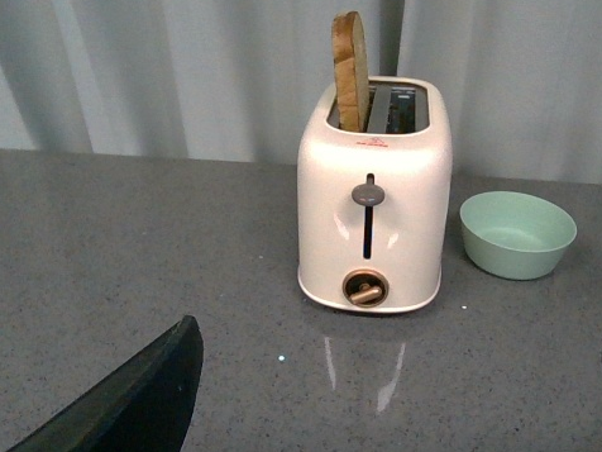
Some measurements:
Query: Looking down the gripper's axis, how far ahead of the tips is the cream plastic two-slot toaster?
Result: The cream plastic two-slot toaster is 25.9cm ahead.
